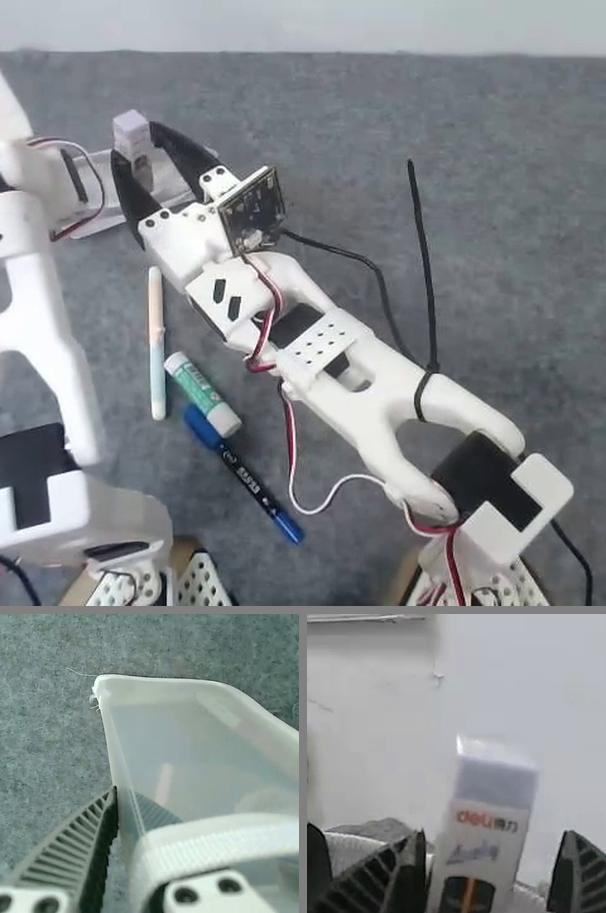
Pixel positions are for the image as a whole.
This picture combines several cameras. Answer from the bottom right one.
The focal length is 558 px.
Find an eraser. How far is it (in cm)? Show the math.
Position in the image: (485, 870)
Edges: (430, 883), (509, 899)
Size in the image = √((509 − 430)² + (899 − 883)²) = 81 px
Physical size ≈ 1.7 cm
Distance = focal length × physical size / size in the image = 558 × 1.7 / 81 = 11.7 cm
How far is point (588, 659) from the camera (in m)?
0.428
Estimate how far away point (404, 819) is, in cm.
64.3
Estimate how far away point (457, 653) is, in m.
0.527
